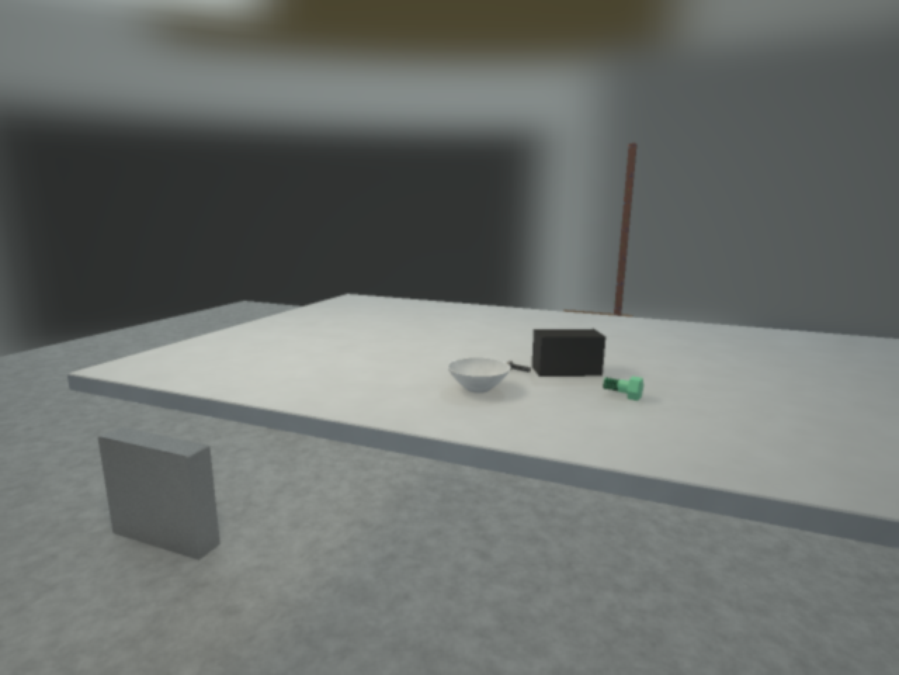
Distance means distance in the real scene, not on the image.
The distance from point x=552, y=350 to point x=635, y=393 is 156 mm.
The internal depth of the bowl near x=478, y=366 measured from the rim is 34 mm.
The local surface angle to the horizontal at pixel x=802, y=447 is 0 degrees.
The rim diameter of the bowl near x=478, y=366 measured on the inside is 93 mm.
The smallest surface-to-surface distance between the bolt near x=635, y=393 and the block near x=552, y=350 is 71 mm.
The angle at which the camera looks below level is 14 degrees.
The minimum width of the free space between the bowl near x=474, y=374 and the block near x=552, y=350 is 74 mm.
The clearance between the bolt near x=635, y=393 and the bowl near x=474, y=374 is 141 mm.
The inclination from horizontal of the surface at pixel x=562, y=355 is 90 degrees.
